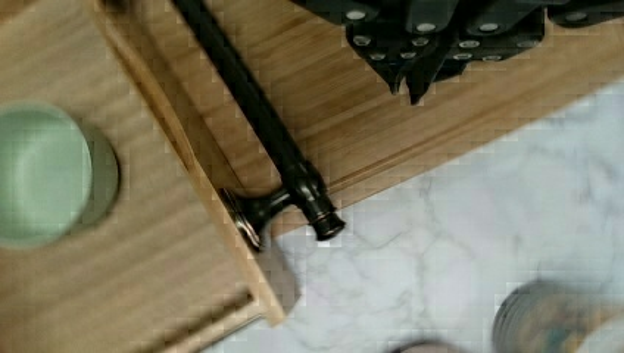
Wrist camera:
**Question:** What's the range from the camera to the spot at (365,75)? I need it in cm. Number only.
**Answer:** 40.5

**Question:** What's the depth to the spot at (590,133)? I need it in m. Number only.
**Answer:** 0.395

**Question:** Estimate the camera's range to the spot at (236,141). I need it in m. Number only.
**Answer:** 0.402

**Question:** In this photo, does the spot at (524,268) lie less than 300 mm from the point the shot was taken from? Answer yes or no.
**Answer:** No

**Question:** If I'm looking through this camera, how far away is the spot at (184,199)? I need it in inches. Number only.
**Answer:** 15.4

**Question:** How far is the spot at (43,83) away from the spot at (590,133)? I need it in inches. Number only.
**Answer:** 19.0

